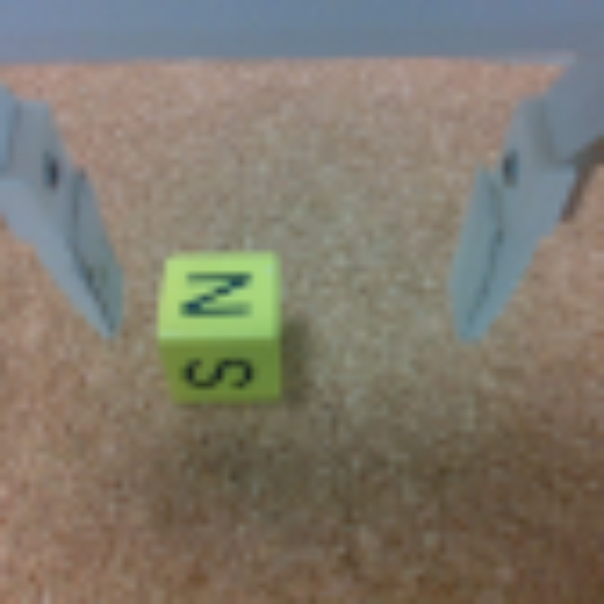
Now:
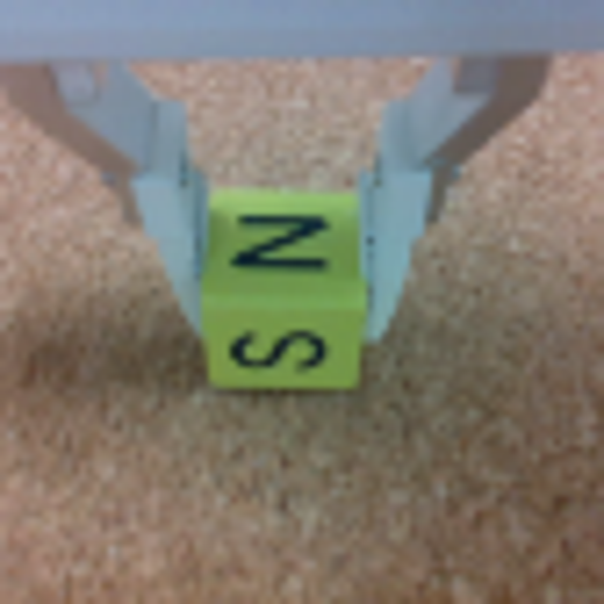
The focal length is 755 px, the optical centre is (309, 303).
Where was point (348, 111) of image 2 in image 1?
[305, 174]
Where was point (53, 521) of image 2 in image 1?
[69, 486]
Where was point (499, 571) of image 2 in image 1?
[393, 521]
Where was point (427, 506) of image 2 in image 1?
[344, 476]
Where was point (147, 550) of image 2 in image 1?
[136, 506]
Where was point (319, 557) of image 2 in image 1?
[262, 511]
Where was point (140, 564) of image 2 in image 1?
[130, 516]
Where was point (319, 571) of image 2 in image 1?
[261, 521]
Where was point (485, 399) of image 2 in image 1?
[394, 398]
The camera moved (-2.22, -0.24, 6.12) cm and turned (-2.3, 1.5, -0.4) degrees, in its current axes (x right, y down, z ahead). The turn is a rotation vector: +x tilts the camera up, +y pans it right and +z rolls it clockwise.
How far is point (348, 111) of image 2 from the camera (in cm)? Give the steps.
Match in image 1: (305, 174)
Lens distortion: small
Corrected for the turn = (305, 174) rotated by (2.3, -1.5, 0.4) degrees = (286, 142)
Disparity in x = 286 − 348 = -62 px
Pixels from centre = 286 − 309 = -23 px
Depth = (focal length × move right − pixels from centre × move ahead) / disparity = (755 × (-2.22) − (-23) × 6.12) / (-62) = (-1676.1 − (-140.76)) / (-62) = -1535.34 / (-62) = 24.8 cm
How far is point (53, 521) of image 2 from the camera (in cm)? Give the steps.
Match in image 1: (69, 486)
Lens distortion: small
Corrected for the turn = (69, 486) rotated by (2.3, -1.5, 0.4) degrees = (48, 454)
Disparity in y = 454 − 521 = -67 px
Pixels from centre = 454 − 303 = 151 px
Depth = (focal length × move down − pixels from centre × move ahead) / disparity = (755 × (-0.24) − 151 × 6.12) / (-67) = (-181.2 − 924.12) / (-67) = -1105.32 / (-67) = 16.5 cm
